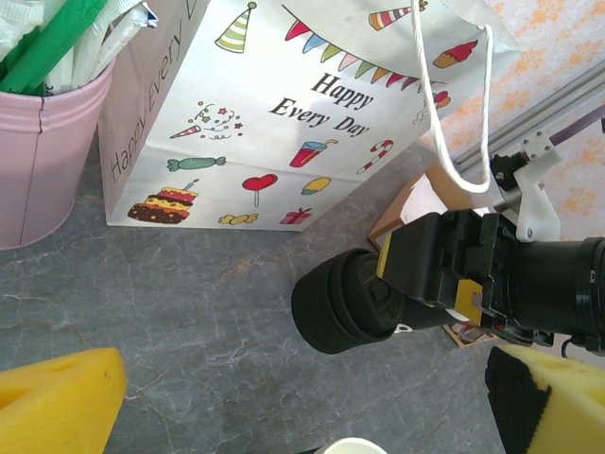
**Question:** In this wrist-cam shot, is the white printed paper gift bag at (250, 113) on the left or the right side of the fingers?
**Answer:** Left.

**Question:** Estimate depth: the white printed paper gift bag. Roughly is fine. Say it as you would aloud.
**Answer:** Twenty-three centimetres.

